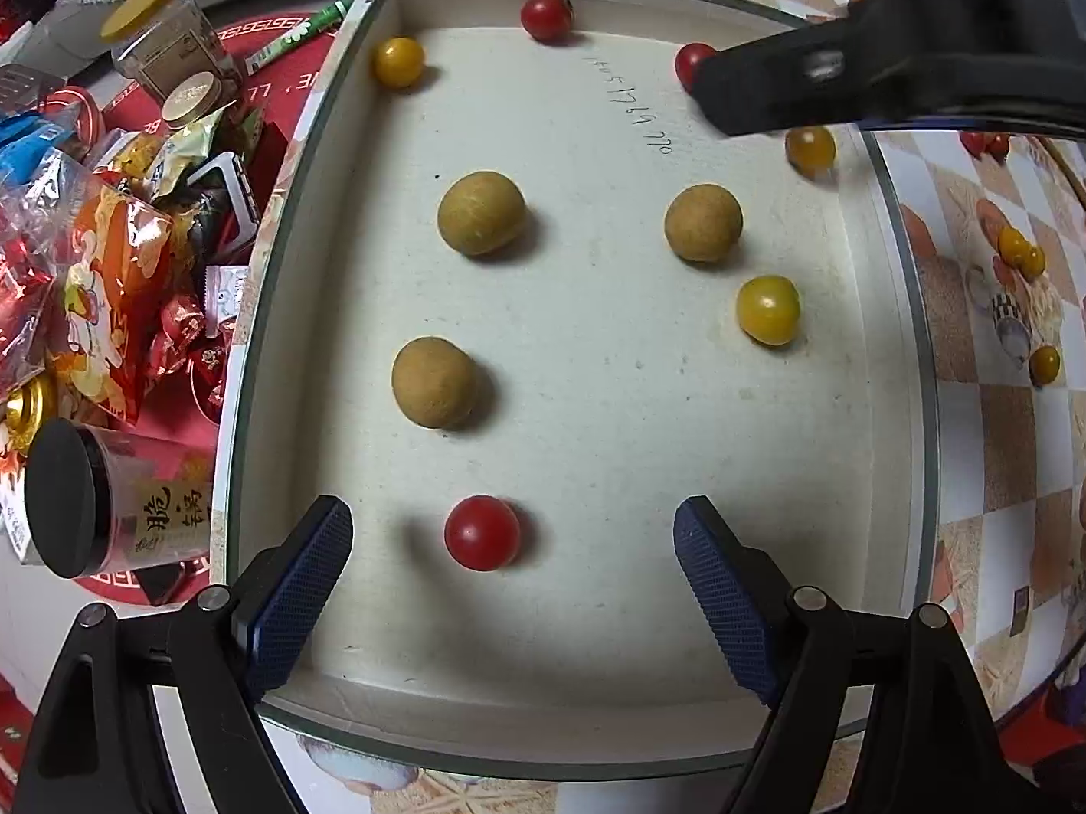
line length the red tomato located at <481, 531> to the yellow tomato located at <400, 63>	176 mm
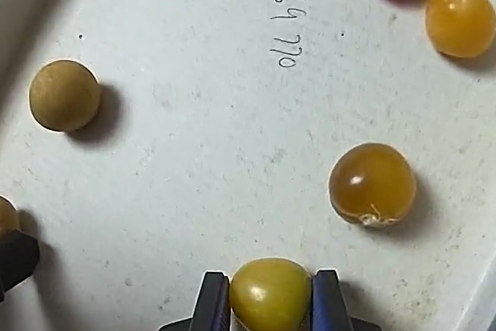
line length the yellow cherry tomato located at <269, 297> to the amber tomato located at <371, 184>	37 mm
